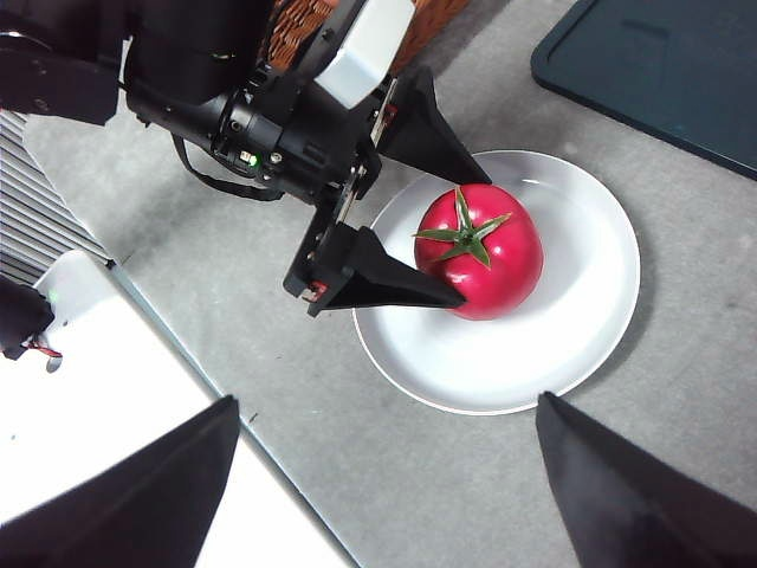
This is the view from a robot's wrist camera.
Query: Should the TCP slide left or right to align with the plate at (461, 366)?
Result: right
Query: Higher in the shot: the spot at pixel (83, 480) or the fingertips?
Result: the fingertips
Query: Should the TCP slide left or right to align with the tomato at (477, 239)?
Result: right
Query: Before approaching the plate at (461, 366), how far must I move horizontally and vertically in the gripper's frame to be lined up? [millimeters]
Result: 47 mm to the right, then 101 mm down
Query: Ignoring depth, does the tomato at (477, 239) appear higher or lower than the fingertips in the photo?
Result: higher
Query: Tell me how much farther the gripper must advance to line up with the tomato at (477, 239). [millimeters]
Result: approximately 174 mm
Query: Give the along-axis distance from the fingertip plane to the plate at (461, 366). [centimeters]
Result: approximately 19.4 cm
